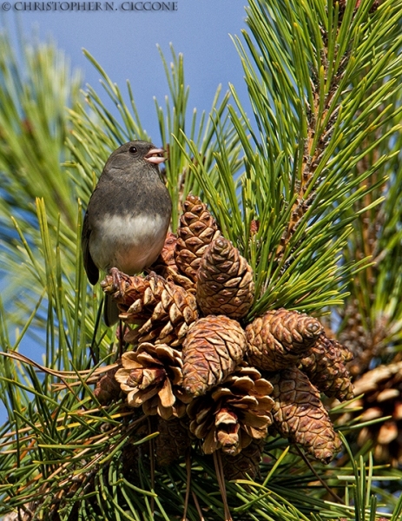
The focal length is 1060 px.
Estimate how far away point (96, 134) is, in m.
0.835
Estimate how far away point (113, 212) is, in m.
0.906
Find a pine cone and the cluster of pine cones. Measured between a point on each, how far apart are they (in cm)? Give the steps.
Pine cone: at (302, 414), depth ≈ 63.4 cm
Cluster of pine cones: at (220, 356), depth ≈ 62.2 cm
Offset in the image plane ≈ 6.1 cm
Depth offset = 63.4 - 62.2 = 1.2 cm
Distance = sqrt(offset in the image plane^2 + depth offset^2) = sqrt(6.1^2 + 1.2^2) = 6.2 cm
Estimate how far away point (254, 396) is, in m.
0.634
